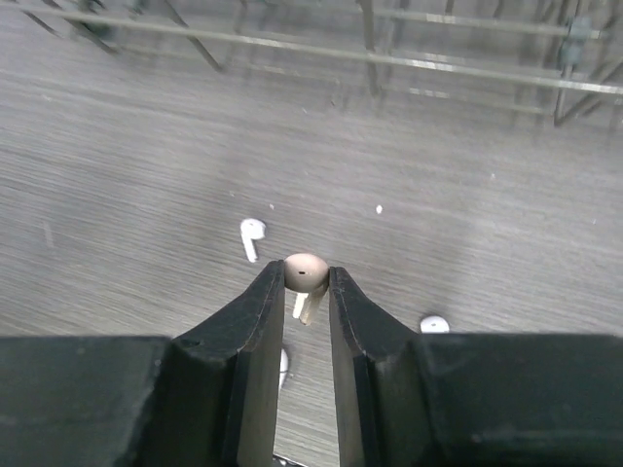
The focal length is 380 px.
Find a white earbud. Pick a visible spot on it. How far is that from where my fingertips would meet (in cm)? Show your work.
Where the fingertips would meet: pixel (305, 279), depth ≈ 14.9 cm
White earbud: pixel (251, 228), depth ≈ 27.6 cm
Forward = object depth − fingertip depth = 27.6 − 14.9 = 12.7 cm
Right of the fingertips ≈ -4.2 cm
Down from the fingertips ≈ -2.1 cm
Distance = √(forward² + right² + down²) = √(12.7² + (-4.2)² + (-2.1)²) = 13.5 cm
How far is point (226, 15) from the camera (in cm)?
30.9
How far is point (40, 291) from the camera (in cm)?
31.6
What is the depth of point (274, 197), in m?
0.288
